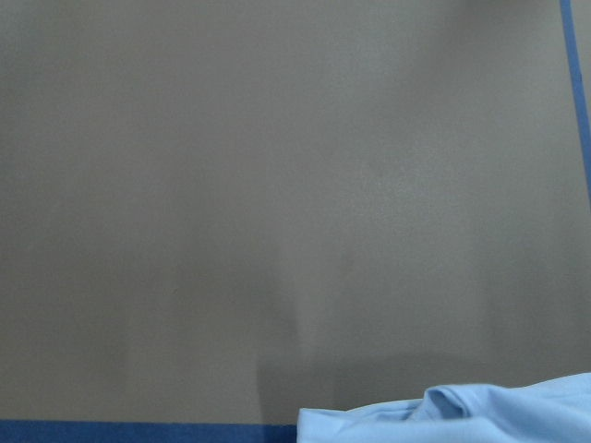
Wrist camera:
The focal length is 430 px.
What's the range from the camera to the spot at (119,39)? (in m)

0.243 m

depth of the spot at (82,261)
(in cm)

21.0 cm

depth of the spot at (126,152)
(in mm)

228 mm

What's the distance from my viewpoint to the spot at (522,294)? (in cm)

25.7 cm

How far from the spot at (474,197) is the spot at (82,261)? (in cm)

22.5 cm

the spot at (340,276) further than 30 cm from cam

No

